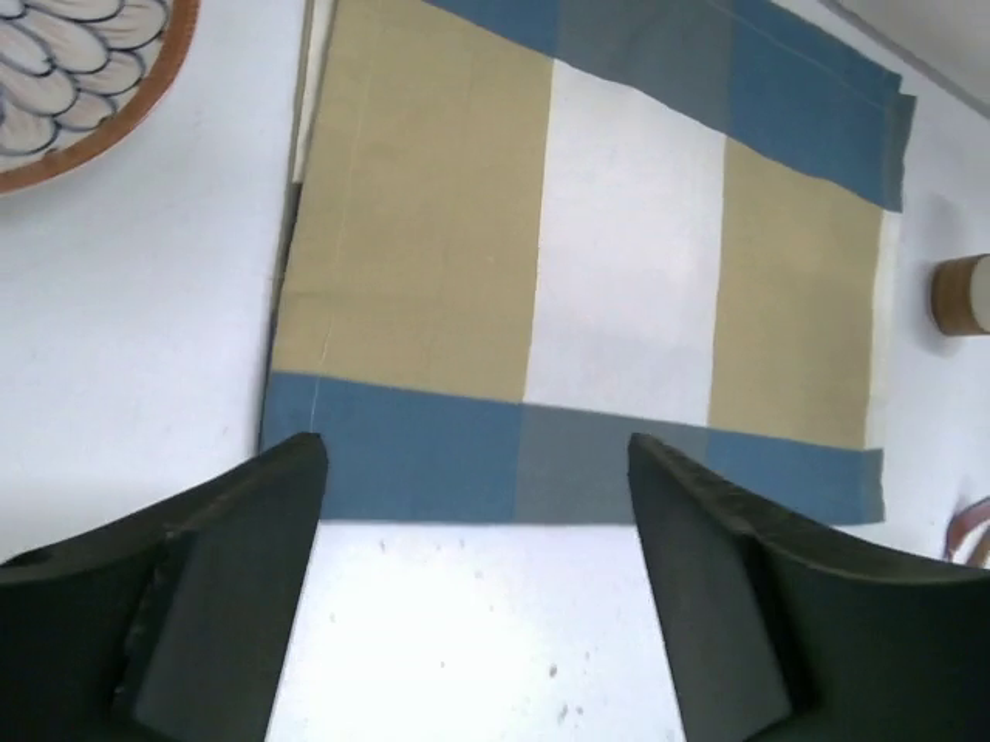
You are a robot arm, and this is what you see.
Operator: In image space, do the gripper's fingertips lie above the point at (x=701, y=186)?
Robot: no
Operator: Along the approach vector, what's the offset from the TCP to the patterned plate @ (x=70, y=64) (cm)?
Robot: 15.8 centimetres
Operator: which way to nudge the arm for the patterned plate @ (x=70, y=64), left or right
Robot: left
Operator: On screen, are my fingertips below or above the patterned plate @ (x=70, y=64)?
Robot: below
